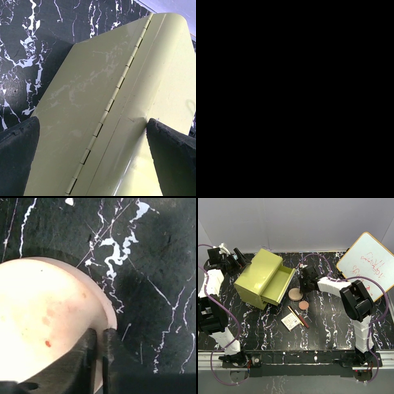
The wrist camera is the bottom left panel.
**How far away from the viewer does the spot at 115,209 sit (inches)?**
5.4 in.

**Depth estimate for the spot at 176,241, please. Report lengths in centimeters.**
It's 13.3 cm away.

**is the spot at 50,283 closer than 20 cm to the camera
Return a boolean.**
true

